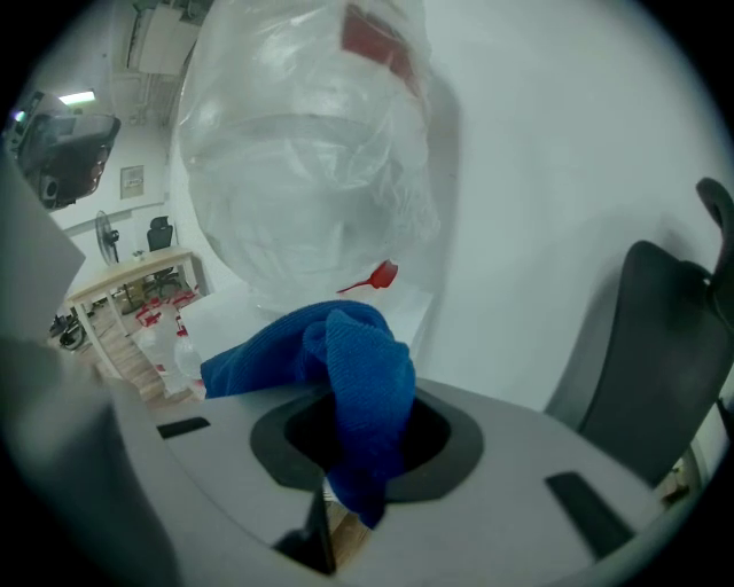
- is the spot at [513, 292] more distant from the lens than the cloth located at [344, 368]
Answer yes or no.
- yes
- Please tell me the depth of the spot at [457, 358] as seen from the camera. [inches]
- around 10.9 inches
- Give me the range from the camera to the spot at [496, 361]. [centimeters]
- around 24.3 centimeters
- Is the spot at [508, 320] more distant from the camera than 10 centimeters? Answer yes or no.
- yes
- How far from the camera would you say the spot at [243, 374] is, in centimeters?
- around 6.3 centimeters
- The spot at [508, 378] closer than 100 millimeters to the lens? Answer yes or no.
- no
